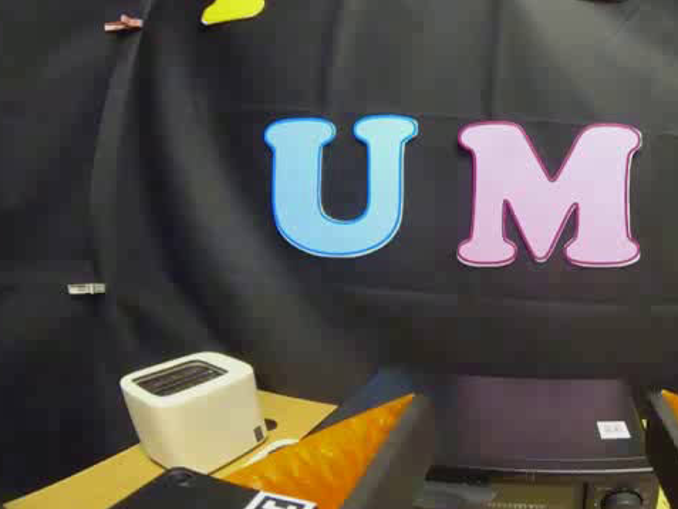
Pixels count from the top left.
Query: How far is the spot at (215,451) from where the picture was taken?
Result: Close to 611 mm.
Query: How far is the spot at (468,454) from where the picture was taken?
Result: Close to 371 mm.
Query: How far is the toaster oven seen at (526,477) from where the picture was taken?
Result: Close to 325 mm.
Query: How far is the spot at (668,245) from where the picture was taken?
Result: Close to 737 mm.
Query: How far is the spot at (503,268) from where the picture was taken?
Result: Close to 843 mm.
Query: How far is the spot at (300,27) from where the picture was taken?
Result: Close to 937 mm.
